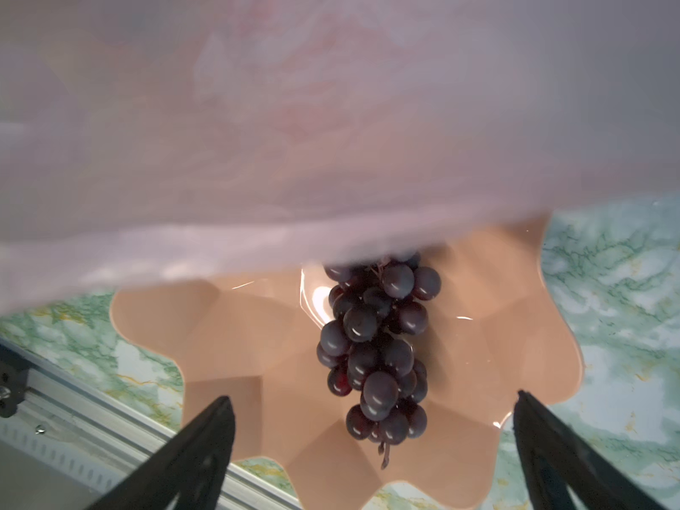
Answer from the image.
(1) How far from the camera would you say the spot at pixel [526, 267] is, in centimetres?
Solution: 13.6
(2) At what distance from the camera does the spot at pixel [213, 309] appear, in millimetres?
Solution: 210
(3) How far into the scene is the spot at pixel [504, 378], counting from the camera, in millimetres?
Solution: 160
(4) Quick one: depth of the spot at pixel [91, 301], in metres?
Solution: 0.278
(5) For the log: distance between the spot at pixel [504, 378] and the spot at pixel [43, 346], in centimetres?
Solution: 40.1
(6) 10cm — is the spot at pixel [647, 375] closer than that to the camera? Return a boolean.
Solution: false
